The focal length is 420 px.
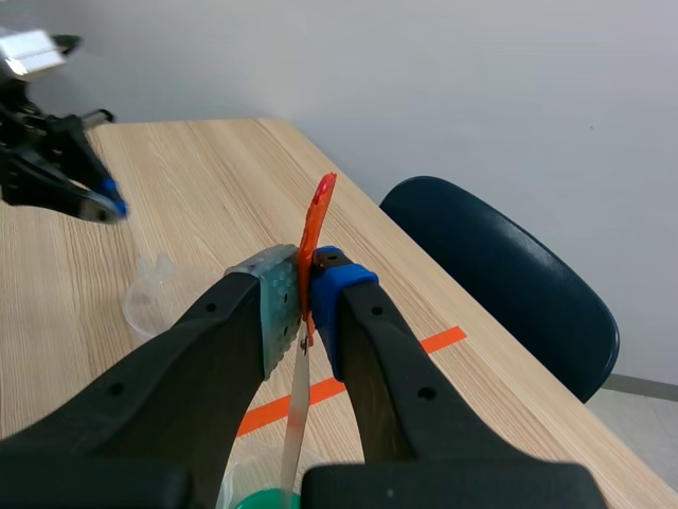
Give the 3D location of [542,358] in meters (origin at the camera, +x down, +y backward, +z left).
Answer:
(0.142, -0.547, -0.262)

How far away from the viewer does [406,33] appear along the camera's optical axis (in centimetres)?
81.1

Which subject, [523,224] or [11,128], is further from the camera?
[523,224]

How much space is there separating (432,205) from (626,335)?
95.7 cm

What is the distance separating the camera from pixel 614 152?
2.997ft

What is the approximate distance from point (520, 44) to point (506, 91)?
9.2 centimetres

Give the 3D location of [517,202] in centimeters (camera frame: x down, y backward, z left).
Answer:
(-12.3, -101.2, -42.1)

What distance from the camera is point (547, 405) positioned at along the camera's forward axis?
1.549 feet

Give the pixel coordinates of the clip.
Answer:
[316,225]

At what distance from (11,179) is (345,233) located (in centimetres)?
42.9

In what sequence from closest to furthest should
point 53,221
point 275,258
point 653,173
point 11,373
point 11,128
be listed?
point 275,258 → point 11,128 → point 11,373 → point 53,221 → point 653,173

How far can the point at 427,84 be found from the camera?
0.866 m

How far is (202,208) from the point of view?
0.636m

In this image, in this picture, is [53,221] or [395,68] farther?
[395,68]

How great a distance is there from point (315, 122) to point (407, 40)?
0.845ft

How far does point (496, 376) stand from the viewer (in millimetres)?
490

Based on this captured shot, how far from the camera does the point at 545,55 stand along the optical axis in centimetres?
81.1

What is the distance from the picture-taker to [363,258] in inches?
24.27
